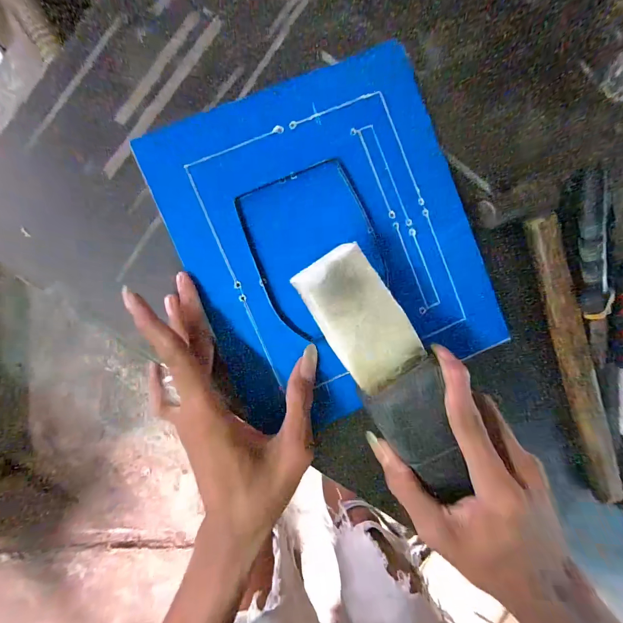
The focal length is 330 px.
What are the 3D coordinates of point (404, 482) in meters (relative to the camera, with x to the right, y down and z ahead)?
(0.062, 0.113, 0.216)

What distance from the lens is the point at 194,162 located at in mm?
226

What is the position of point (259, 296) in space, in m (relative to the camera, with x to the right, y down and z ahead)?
(-0.037, -0.011, 0.236)

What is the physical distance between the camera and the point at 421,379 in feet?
0.685

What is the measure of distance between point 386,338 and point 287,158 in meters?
0.145

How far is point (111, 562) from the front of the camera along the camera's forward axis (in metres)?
1.065

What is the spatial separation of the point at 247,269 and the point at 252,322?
3.8cm

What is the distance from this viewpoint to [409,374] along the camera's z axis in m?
0.207

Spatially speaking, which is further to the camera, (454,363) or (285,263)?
(285,263)

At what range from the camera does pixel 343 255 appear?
187mm

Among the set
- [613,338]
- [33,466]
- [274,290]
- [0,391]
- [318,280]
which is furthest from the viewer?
[33,466]

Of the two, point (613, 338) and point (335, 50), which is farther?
point (613, 338)

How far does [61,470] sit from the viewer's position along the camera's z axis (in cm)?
101.4

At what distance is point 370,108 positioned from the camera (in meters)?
0.236

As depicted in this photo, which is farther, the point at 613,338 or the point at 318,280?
the point at 613,338

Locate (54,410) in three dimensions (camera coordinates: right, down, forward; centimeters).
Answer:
(-80.6, 31.1, 102.5)

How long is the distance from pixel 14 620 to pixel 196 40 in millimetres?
1770

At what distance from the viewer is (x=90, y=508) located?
1035mm

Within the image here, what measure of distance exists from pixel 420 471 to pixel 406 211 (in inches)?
7.15

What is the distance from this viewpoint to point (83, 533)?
1.037 meters

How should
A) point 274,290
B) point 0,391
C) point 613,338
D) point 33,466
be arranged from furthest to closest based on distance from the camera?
point 33,466 > point 0,391 > point 613,338 > point 274,290

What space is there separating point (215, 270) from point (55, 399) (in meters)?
1.167

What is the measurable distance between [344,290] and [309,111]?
0.461 feet
